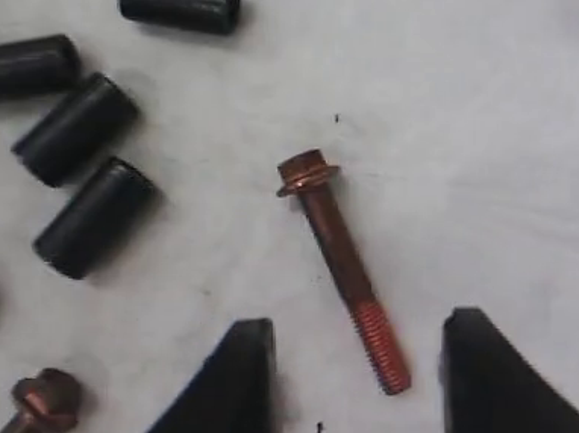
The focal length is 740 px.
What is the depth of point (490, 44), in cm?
20.7
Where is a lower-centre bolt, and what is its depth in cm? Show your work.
Position in the image: (340, 267)
Opposite edges: (294, 156), (410, 372)
Apparent size = √((410 − 294)² + (372 − 156)²) = 245 px
Physical size ≈ 6.4 cm
Depth = focal length × physical size / apparent size = 740 × 6.4 / 245 = 19.3 cm
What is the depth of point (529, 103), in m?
0.205
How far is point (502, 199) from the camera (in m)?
0.202
